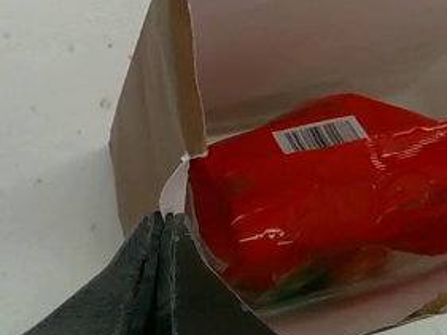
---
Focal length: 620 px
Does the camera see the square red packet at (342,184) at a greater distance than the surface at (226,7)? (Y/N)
Y.

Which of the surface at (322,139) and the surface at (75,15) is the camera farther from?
surface at (75,15)

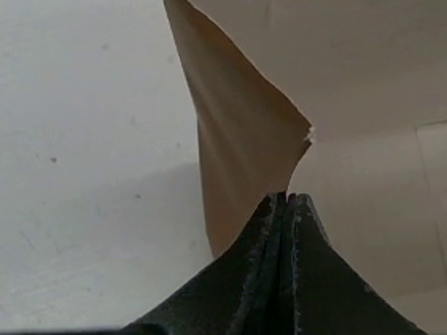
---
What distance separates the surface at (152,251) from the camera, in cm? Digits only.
39.6

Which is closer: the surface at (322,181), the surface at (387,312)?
surface at (387,312)

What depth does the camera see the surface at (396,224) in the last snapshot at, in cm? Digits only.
36.5

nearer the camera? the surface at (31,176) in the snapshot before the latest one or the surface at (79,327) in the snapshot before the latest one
surface at (79,327) in the snapshot before the latest one

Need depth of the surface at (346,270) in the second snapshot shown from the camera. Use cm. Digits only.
9.8

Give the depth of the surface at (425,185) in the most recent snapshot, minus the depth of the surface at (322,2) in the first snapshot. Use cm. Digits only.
12.6

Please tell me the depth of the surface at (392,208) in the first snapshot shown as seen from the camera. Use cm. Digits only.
27.2

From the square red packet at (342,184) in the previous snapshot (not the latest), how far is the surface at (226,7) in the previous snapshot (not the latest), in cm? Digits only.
9.6

